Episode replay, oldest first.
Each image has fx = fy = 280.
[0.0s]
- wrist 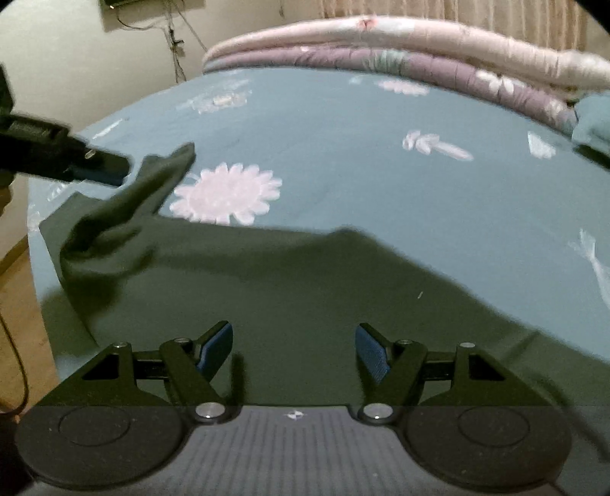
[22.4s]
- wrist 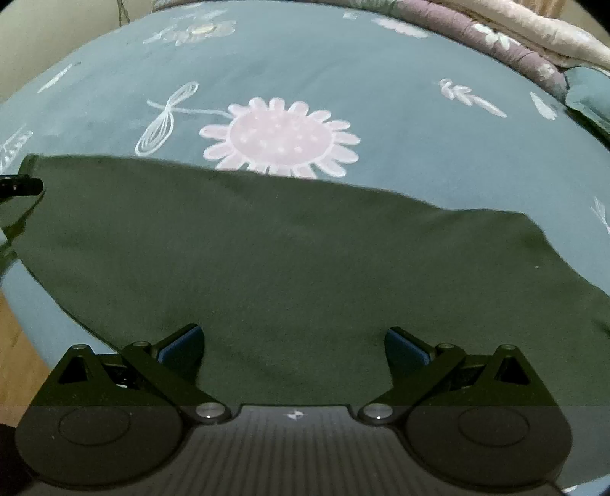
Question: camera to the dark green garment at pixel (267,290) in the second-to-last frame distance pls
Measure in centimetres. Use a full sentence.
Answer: In camera coordinates, the dark green garment at pixel (267,290) in the second-to-last frame has a depth of 20.9 cm.

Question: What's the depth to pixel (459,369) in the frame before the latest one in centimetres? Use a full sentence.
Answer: The camera is separated from pixel (459,369) in the frame before the latest one by 7.0 cm.

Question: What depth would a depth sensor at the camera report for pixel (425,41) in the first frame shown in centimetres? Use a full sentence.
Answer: Along the camera's viewing axis, pixel (425,41) in the first frame shown is 58.3 cm out.

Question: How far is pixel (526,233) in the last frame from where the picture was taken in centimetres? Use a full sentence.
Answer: The camera is separated from pixel (526,233) in the last frame by 16.8 cm.

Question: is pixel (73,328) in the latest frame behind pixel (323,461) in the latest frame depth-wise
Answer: Yes

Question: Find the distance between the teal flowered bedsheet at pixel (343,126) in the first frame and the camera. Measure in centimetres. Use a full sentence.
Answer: The estimated depth of the teal flowered bedsheet at pixel (343,126) in the first frame from the camera is 43.1 cm.

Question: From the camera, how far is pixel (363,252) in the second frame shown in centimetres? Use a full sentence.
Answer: Measured from the camera, pixel (363,252) in the second frame shown is 17.0 cm away.

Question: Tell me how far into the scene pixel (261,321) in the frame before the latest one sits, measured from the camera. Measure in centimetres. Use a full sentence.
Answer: In camera coordinates, pixel (261,321) in the frame before the latest one has a depth of 19.2 cm.

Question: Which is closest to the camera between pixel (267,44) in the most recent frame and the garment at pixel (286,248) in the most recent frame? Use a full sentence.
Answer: Pixel (267,44) in the most recent frame and the garment at pixel (286,248) in the most recent frame differ in depth, and the closer of them is the garment at pixel (286,248) in the most recent frame.

